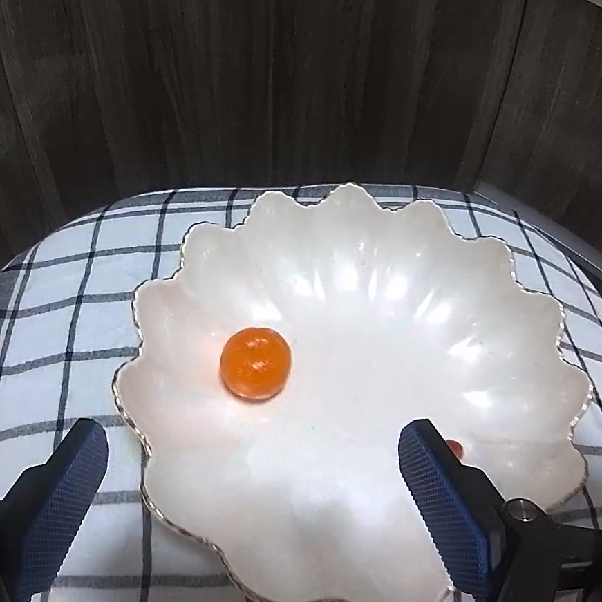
After a vertical flip of this frame, where would the dark cabinet fronts appear: right or left?
Left
To tow the dark cabinet fronts closer to the centre of the photo, which side of it should the rope be tied to, right or left?
Right
Say someone nudges the checked cloth near <37, 324> straight away from the middle of the picture. Would it slide left or right?
Left
